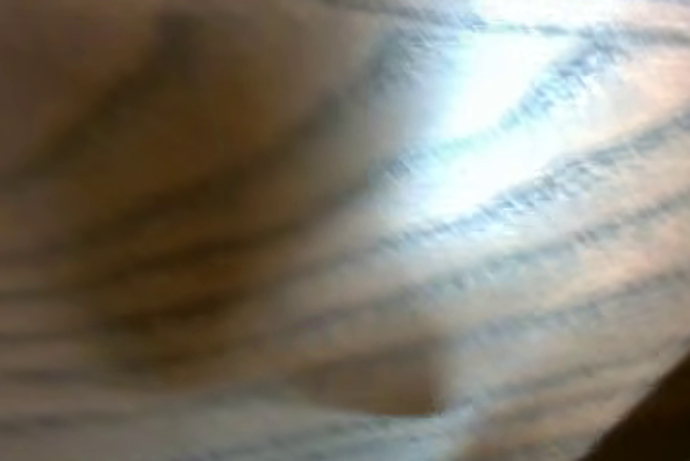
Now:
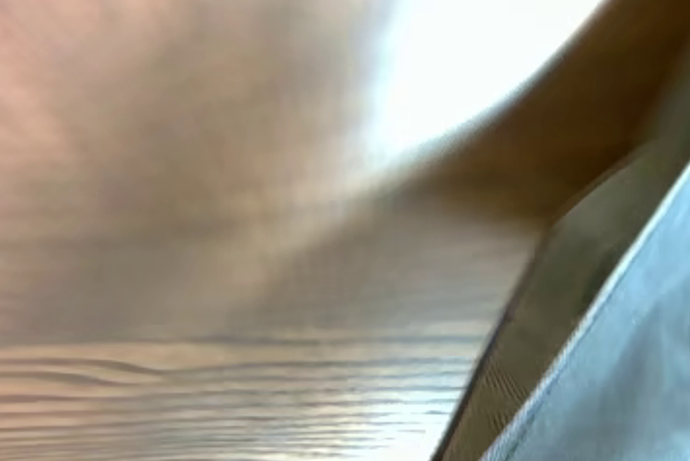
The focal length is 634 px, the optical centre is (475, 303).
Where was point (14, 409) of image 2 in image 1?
out of view
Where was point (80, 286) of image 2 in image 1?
out of view
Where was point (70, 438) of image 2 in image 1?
out of view
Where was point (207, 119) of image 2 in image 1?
[376, 294]
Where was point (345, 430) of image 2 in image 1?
out of view
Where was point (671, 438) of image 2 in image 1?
out of view
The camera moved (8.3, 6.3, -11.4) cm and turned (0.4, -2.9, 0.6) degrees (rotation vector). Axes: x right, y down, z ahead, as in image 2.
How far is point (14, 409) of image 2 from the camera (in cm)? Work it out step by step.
Same point in image 1: out of view, so can't triangulate
Estimated depth ≈ 23.6 cm
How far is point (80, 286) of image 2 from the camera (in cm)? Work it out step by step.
Same point in image 1: out of view, so can't triangulate
Estimated depth ≈ 22.8 cm
